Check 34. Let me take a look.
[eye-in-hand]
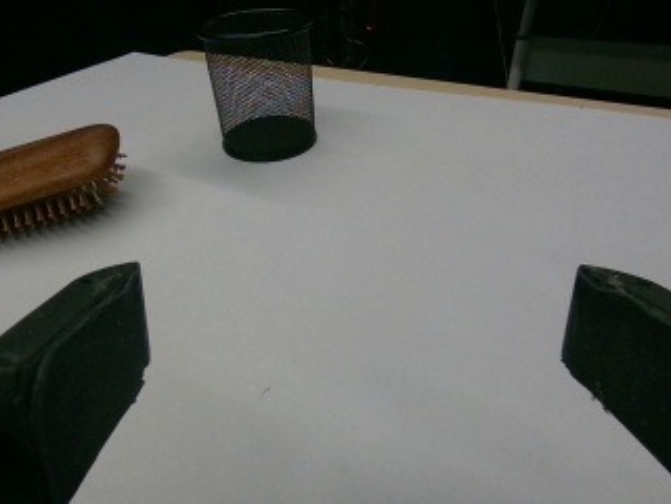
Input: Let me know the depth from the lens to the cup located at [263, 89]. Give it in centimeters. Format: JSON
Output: {"estimate_cm": 33}
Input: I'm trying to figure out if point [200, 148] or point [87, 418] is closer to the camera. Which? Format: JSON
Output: {"estimate": "point [87, 418]"}
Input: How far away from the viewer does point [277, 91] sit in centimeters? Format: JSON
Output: {"estimate_cm": 34}
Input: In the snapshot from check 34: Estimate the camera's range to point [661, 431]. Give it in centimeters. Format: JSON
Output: {"estimate_cm": 7}
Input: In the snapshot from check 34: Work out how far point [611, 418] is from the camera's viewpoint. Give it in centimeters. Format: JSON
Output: {"estimate_cm": 19}
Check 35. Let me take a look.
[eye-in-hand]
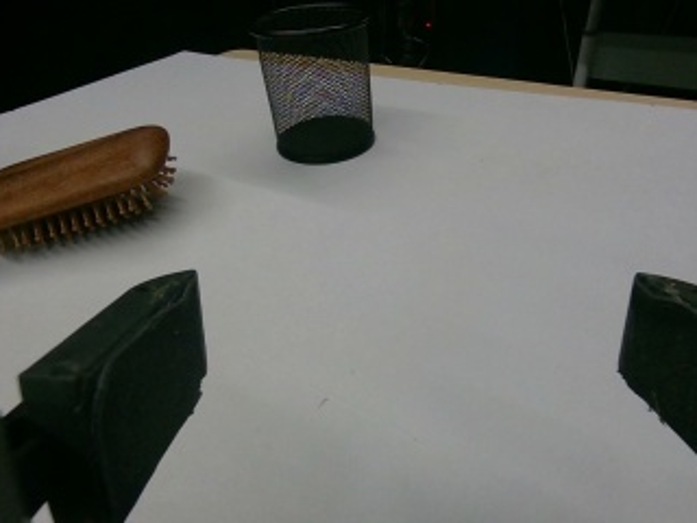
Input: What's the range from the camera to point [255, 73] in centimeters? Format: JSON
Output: {"estimate_cm": 57}
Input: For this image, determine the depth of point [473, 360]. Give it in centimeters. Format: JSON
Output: {"estimate_cm": 21}
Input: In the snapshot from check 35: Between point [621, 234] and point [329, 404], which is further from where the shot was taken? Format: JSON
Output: {"estimate": "point [621, 234]"}
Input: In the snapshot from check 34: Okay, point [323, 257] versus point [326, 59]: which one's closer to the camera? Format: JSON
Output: {"estimate": "point [323, 257]"}
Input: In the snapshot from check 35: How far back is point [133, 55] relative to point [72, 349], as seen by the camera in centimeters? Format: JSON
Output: {"estimate_cm": 139}
